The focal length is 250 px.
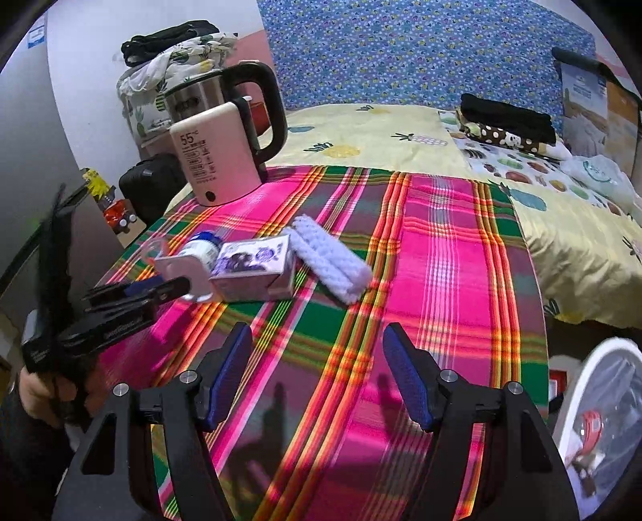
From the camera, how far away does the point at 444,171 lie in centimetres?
51.7

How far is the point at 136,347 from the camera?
0.20m

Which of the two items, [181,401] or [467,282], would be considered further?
[467,282]

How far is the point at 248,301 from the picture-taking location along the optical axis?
9.01 inches

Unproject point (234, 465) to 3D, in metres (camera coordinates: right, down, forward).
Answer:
(-0.055, 0.138, 0.123)

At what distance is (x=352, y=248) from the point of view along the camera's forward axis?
0.26 metres

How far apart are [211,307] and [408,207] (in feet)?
0.83

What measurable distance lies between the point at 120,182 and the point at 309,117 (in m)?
0.96

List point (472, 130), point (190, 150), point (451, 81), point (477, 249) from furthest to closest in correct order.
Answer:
point (451, 81)
point (472, 130)
point (190, 150)
point (477, 249)

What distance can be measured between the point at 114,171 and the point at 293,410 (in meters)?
1.34

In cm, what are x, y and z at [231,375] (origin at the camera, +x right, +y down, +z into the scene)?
(-3.3, 4.3, 8.7)

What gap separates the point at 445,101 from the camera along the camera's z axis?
0.91 metres

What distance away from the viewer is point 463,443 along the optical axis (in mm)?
45

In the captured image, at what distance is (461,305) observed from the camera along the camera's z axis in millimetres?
185

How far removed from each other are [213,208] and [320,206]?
0.19 metres

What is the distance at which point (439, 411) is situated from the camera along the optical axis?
6.2 cm

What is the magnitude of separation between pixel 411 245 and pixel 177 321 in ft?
0.84

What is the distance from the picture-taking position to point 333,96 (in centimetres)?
112.8

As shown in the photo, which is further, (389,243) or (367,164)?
(367,164)

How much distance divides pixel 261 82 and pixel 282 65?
1.18 meters

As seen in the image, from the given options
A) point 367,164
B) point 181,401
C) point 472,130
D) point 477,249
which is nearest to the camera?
point 181,401

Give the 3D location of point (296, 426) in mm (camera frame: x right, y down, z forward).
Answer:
(-12, 109, 143)

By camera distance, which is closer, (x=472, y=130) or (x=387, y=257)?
(x=387, y=257)
